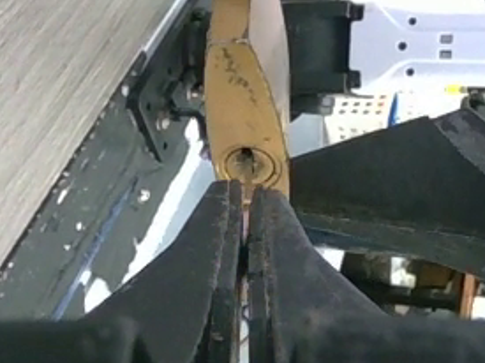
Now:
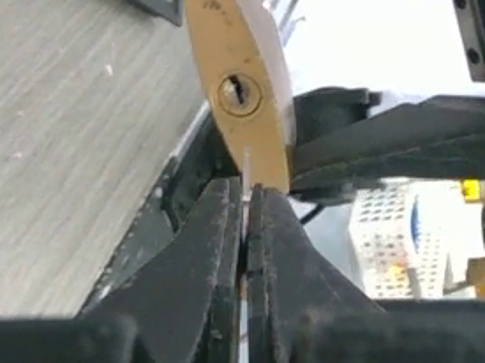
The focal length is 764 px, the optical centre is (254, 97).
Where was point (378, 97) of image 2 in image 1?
[360, 10]
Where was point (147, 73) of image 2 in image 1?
out of view
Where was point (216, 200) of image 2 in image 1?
on the gripper
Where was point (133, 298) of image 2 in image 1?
on the gripper
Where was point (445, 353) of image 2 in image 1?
on the gripper
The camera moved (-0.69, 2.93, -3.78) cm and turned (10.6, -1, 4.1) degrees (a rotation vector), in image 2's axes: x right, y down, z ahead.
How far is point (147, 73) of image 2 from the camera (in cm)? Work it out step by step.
Same point in image 1: out of view, so can't triangulate
Depth by eye ≈ 57.1 cm
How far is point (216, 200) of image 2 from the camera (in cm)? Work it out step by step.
Same point in image 1: it moves with the camera, so can't triangulate
Depth by eye ≈ 12.6 cm
